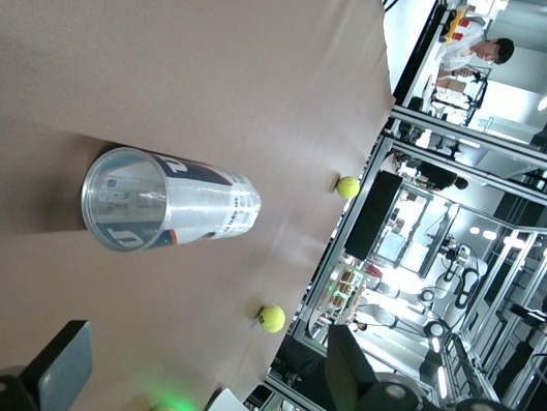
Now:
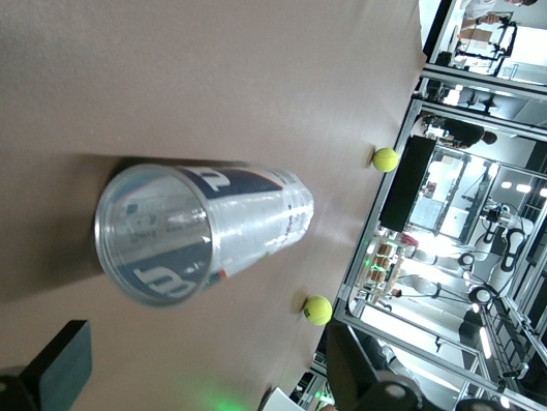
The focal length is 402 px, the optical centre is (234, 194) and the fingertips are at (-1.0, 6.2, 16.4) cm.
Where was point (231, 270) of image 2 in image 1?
[180, 236]
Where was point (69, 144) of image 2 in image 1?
[70, 125]
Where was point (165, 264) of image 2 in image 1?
[132, 229]
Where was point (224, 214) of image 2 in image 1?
[179, 191]
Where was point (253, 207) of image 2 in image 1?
[204, 192]
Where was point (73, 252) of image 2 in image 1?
[64, 207]
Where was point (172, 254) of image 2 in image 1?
[138, 223]
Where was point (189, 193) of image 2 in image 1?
[157, 177]
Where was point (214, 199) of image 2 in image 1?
[172, 177]
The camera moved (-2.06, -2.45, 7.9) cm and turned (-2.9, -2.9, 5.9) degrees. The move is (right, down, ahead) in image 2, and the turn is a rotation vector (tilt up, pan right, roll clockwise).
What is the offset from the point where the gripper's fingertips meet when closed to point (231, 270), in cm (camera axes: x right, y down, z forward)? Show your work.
Match in image 1: (180, 236)
Lens distortion: small
Without the rotation = (180, 236) rotated by (2.9, 2.9, -5.9) degrees = (204, 220)
Shift in y = 220 - 270 = -50 px
Pixels from centre = 220 - 194 = 26 px
Depth = (focal length * move down - pixels from centre * move ahead) / shift = (402 * (-2.45) - 26 * 7.9) / (-50) = (-984.9 - 205.4) / (-50) = -1190.3 / (-50) = 23.8 cm
Right of the camera = (x - centre x) * depth / focal length = (231 - 234) * 23.8 / 402 = -0.2 cm
Down from the camera = (y - centre y) * depth / focal length = (270 - 194) * 23.8 / 402 = 4.5 cm
From the fingertips = (right, down, depth) - fingertips = (-0.2, 4.5, 23.8) - (-1.0, 6.2, 16.4) = (0.8, -1.7, 7.4) cm
Between the fingers? no
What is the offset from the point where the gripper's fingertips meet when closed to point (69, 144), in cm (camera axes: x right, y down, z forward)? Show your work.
Match in image 1: (70, 125)
Lens distortion: small
Without the rotation = (70, 125) rotated by (2.9, 2.9, -5.9) degrees = (85, 122)
Shift in y = 122 - 144 = -22 px
Pixels from centre = 122 - 194 = -72 px
Depth = (focal length * move down - pixels from centre * move ahead) / shift = (402 * (-2.45) - (-72) * 7.9) / (-22) = (-984.9 - (-568.8)) / (-22) = -416.1 / (-22) = 18.9 cm
Right of the camera = (x - centre x) * depth / focal length = (69 - 234) * 18.9 / 402 = -7.8 cm
Down from the camera = (y - centre y) * depth / focal length = (144 - 194) * 18.9 / 402 = -2.4 cm
From the fingertips = (right, down, depth) - fingertips = (-7.8, -2.4, 18.9) - (-1.0, 6.2, 16.4) = (-6.8, -8.6, 2.5) cm
Between the fingers? no
